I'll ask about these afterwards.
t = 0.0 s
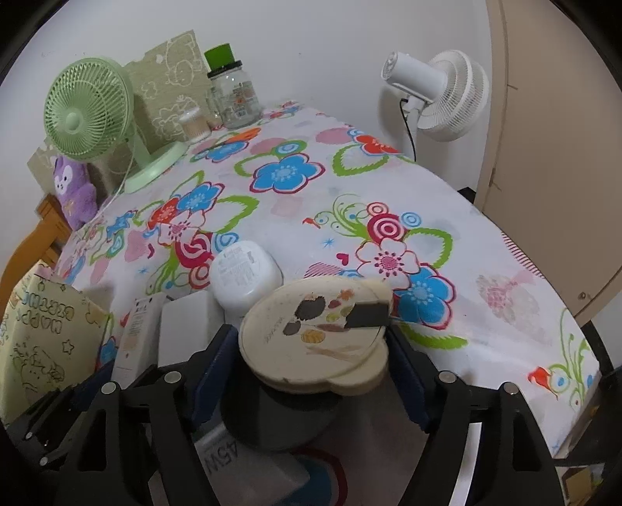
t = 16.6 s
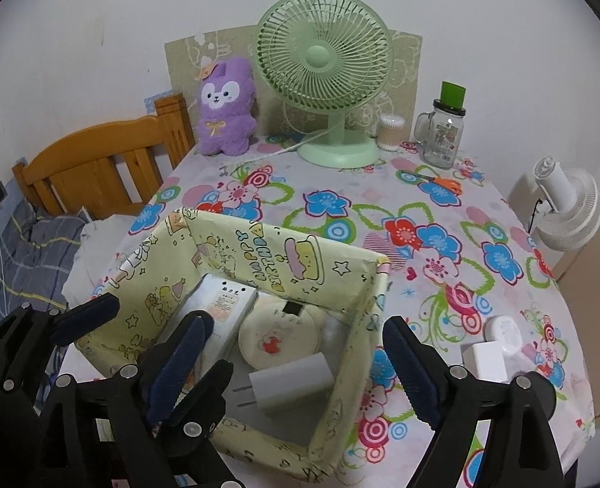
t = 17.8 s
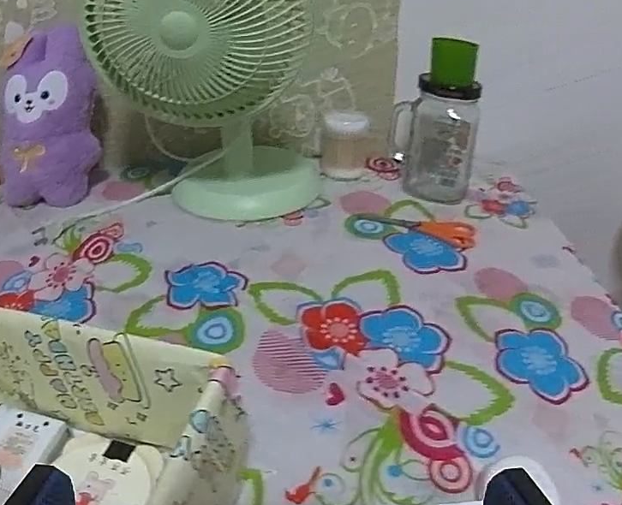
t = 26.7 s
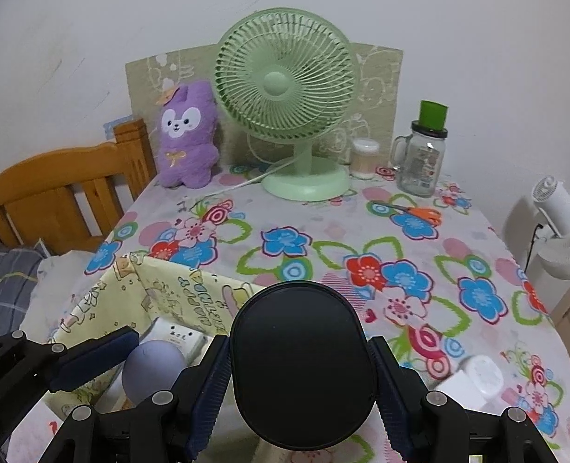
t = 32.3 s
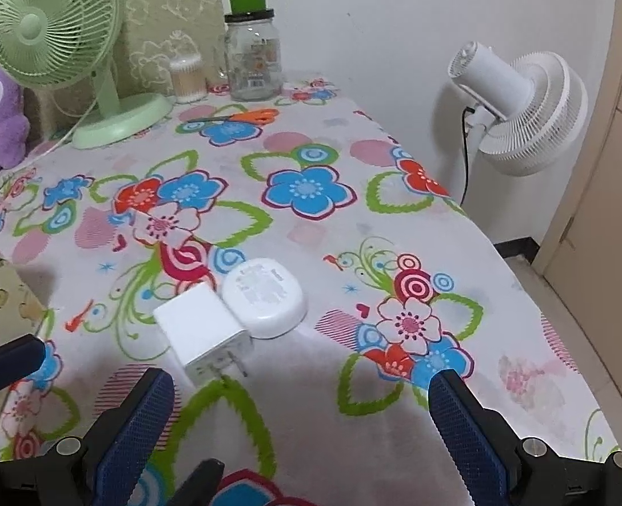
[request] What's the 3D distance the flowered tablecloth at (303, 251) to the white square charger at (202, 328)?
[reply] 10.0 centimeters
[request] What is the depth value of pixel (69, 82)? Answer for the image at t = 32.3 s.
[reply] 34.9 centimeters
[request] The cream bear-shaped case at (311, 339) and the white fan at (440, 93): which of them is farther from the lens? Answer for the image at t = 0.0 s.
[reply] the white fan
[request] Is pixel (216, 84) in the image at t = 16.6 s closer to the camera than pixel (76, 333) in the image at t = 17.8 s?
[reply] no
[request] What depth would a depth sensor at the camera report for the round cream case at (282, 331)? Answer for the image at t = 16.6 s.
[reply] 21.9 centimeters
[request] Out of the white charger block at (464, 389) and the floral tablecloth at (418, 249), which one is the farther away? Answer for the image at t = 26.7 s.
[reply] the floral tablecloth
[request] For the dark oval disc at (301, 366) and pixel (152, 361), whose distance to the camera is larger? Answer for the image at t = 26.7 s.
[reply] pixel (152, 361)
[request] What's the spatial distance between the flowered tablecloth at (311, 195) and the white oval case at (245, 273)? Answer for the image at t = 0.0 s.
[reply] 10.3 centimeters
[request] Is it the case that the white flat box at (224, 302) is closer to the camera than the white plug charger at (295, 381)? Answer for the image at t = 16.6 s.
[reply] no
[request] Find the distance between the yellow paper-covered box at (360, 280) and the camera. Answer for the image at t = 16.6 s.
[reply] 19.6 centimeters
